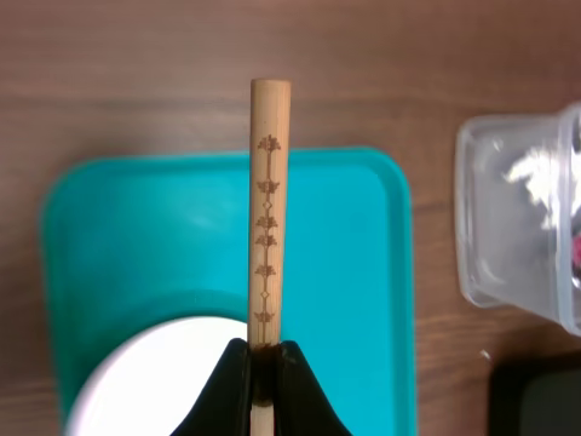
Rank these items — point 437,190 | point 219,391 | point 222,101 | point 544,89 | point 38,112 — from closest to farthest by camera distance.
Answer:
point 219,391, point 38,112, point 222,101, point 437,190, point 544,89

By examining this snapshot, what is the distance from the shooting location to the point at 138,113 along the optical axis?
29.7 centimetres

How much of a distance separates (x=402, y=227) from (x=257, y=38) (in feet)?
0.69

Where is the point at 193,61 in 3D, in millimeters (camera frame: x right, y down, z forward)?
(-78, -125, 309)

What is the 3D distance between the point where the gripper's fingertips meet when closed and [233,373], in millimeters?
21

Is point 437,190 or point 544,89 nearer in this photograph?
point 437,190

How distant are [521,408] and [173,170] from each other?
408mm

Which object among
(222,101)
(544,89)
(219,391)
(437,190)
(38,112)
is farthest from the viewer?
(544,89)

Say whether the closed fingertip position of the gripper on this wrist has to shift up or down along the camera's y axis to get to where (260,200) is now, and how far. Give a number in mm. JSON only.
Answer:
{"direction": "up", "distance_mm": 38}

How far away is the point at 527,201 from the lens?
1.411ft

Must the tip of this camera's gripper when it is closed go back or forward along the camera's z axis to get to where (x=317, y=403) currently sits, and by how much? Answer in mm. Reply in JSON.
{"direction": "back", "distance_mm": 31}

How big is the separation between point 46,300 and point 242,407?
0.28 metres

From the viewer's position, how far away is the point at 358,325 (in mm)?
375

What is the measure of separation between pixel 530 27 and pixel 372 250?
0.979 ft

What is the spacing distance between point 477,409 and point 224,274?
324 mm

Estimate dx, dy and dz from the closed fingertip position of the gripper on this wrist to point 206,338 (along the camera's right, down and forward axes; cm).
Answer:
(-5.9, 6.1, 21.2)

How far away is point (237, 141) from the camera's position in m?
0.33

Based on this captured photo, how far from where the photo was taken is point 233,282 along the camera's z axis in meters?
0.33

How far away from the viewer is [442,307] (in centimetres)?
41.2

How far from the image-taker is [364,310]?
1.236ft

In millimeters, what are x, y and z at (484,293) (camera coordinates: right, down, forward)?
(202, 79, 424)

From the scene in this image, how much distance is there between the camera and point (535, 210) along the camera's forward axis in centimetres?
42.9

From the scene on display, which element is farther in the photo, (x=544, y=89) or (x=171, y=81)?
(x=544, y=89)

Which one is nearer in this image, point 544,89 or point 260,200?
point 260,200

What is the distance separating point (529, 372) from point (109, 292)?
0.43 m

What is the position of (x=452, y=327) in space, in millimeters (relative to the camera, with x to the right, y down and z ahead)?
(166, 114, 418)

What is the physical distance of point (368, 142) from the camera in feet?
1.21
